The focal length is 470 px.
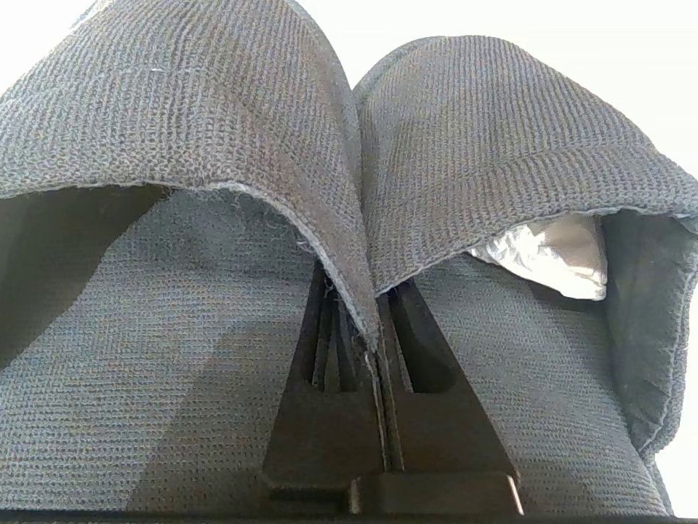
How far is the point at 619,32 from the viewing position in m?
0.464

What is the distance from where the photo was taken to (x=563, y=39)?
462mm

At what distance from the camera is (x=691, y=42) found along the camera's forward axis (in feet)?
1.548

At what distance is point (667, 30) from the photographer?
0.467 meters

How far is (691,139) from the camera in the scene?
49.1 cm

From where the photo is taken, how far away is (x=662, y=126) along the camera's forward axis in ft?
1.593

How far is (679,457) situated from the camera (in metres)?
0.562
